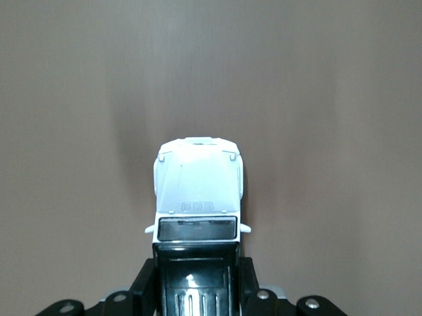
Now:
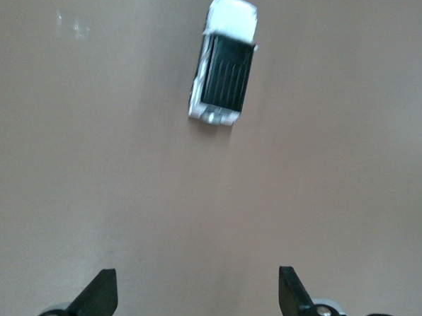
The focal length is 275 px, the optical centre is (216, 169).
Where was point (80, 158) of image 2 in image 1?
[26, 289]
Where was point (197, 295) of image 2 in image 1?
out of view
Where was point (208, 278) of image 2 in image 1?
out of view
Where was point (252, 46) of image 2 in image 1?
moved
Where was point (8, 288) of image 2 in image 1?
out of view
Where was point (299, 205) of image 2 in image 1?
[402, 268]
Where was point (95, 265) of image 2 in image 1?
out of view
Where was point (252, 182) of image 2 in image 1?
[300, 252]
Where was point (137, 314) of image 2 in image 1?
out of view
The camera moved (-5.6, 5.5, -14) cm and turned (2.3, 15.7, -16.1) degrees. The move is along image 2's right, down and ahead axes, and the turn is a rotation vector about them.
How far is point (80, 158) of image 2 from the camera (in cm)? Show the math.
In image 1: (26, 289)
Lens distortion: small
With the camera's turn undone = (26, 289) rotated by (-2.3, -15.7, 16.1) degrees = (-162, 253)
Shift in x = -162 - 80 = -242 px
Pixels from centre = -162 - 216 = -378 px
Depth = (focal length * move right - pixels from centre * move ahead) / shift = (275 * (-5.6) - (-378) * (-14)) / (-242) = (-1540 - 5292) / (-242) = -6832 / (-242) = 28.2 cm
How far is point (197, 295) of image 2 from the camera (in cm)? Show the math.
In image 1: out of view, so can't triangulate
Depth ~ 32.5 cm
